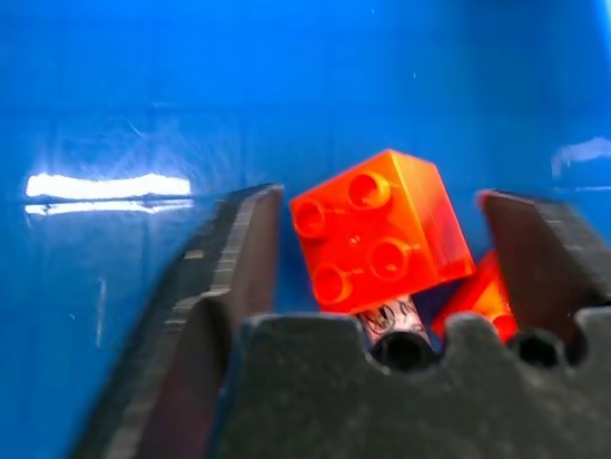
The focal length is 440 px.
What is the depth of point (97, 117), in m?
0.122
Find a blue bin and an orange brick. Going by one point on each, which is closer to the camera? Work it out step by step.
Blue bin: at (186, 64), depth ≈ 13.0 cm
Orange brick: at (380, 233), depth ≈ 9.7 cm
Depths: 9.7 < 13.0
Closer: orange brick
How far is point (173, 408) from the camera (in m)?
0.057
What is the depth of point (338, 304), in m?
0.101
